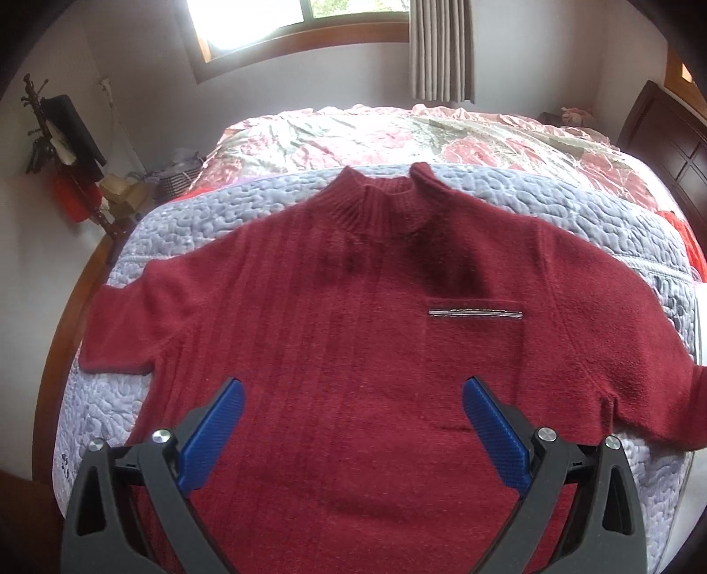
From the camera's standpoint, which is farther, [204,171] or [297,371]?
[204,171]

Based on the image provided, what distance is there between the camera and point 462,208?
8.94 inches

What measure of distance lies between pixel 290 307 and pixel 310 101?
5.531 ft

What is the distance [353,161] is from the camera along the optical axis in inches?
29.96

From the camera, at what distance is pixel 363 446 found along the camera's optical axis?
0.613 ft

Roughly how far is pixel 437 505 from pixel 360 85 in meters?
1.789

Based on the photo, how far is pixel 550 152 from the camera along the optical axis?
0.680 meters

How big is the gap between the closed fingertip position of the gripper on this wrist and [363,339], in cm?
10.3

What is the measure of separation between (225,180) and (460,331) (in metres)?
0.912

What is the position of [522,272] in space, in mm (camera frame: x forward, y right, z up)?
(215, 157, 27)

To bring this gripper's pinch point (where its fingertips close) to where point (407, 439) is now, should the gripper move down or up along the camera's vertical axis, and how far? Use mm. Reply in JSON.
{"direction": "down", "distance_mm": 71}

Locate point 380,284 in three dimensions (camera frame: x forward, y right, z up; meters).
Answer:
(0.253, 0.026, 0.016)

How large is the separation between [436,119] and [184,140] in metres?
1.915

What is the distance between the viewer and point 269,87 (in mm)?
1269

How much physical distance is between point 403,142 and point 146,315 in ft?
2.881

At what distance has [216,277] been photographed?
290mm

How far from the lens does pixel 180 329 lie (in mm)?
262

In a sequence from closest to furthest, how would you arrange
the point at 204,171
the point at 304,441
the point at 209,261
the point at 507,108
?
the point at 304,441
the point at 209,261
the point at 204,171
the point at 507,108

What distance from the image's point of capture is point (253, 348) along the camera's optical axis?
0.805 ft

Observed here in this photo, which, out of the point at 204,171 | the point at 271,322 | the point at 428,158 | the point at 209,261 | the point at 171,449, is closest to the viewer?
the point at 171,449

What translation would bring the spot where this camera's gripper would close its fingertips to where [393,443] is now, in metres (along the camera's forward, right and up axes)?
(0.055, 0.031, -0.074)

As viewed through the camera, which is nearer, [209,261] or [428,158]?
[209,261]

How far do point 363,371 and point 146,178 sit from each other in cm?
264.7

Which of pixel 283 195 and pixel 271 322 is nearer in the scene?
pixel 271 322

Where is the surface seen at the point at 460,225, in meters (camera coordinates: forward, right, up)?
(0.229, 0.099, 0.070)

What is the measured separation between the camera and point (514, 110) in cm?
112.2

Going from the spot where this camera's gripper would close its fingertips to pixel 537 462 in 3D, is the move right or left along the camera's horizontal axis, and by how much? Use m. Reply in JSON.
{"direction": "right", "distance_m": 0.056}
